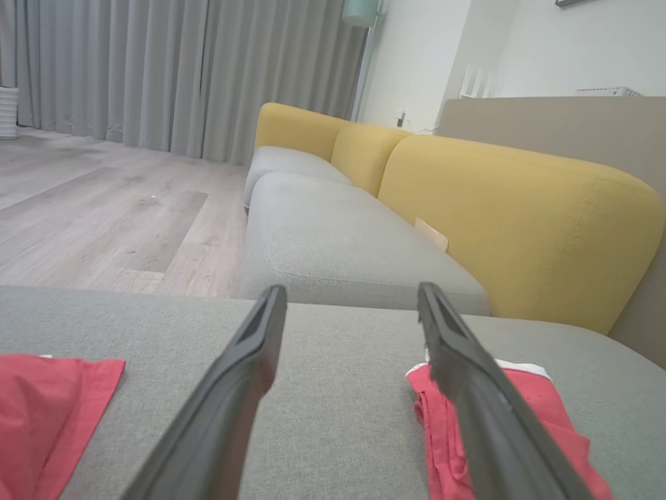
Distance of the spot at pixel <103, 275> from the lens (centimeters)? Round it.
The camera is 113 centimeters from the spot at pixel <103, 275>.
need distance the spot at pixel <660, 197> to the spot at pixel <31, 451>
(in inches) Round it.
Close to 43 inches.
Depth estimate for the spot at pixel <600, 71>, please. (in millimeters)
It's roughly 1240 millimeters from the lens.
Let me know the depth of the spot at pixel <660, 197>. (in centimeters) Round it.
Approximately 72 centimeters.
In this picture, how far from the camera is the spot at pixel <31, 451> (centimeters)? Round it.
Its depth is about 18 centimeters.
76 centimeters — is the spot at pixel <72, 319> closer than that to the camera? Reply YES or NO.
YES
